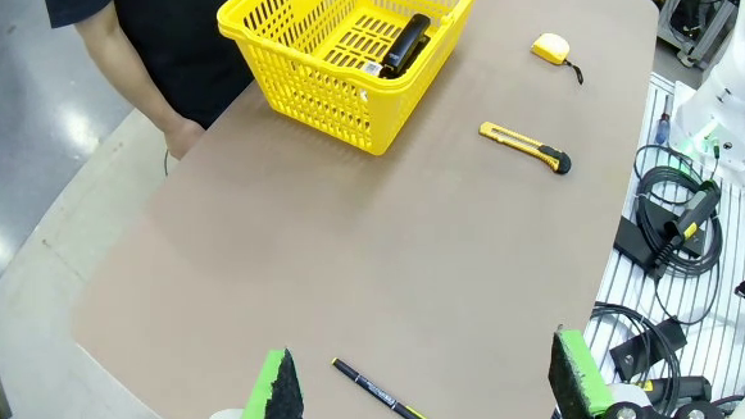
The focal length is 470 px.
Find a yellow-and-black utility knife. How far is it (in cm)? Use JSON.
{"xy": [545, 153], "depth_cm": 65.0}
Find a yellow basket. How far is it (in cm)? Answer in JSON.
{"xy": [323, 12], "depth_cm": 68.4}
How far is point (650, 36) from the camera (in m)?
0.84
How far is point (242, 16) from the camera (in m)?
0.53
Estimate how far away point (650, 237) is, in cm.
75.2
